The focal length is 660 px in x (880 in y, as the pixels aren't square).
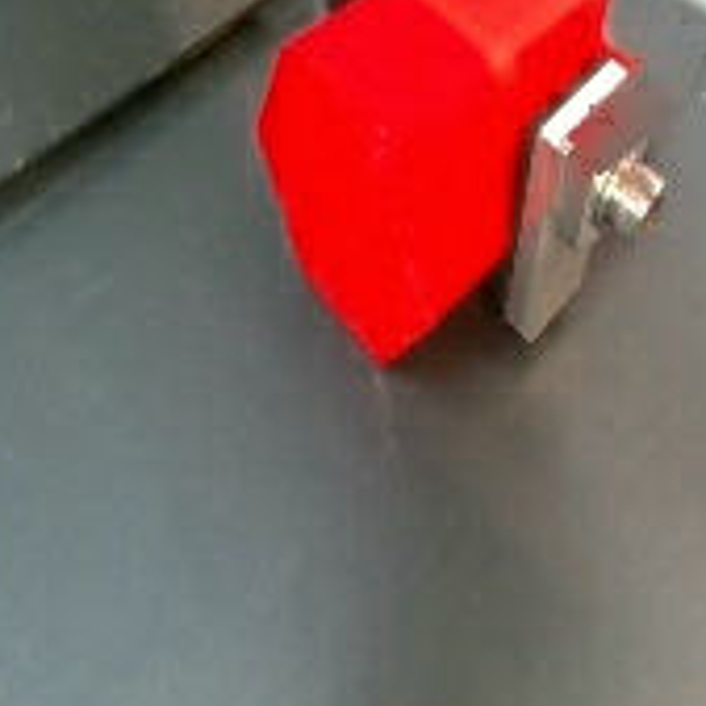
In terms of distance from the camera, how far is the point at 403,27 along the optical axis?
0.122 metres

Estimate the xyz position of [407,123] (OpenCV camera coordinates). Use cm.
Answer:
(0.9, -2.9, 11.0)

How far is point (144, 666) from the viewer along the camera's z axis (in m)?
0.110

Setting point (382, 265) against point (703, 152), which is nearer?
point (382, 265)

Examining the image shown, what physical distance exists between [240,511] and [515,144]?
0.243 ft

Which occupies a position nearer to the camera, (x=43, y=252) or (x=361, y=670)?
(x=361, y=670)

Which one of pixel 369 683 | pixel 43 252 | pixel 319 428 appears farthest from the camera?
pixel 43 252

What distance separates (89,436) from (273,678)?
0.052m

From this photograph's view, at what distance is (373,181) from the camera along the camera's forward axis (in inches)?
4.45

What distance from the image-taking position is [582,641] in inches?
4.31

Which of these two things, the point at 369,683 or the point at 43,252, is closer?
the point at 369,683

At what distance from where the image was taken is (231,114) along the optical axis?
17.6 cm

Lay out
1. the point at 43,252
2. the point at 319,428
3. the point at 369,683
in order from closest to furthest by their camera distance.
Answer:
the point at 369,683
the point at 319,428
the point at 43,252

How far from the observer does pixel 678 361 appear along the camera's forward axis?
13.6 centimetres

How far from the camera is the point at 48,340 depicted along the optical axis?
141 mm

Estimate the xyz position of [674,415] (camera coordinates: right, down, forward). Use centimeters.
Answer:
(6.6, 1.0, 13.0)

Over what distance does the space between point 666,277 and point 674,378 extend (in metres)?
0.022

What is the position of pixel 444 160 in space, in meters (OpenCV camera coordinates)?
(0.016, -0.026, 0.115)

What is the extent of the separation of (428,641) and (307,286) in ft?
0.212

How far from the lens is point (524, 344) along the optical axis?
13.9 cm

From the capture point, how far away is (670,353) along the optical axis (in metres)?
0.137

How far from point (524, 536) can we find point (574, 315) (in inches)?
1.71
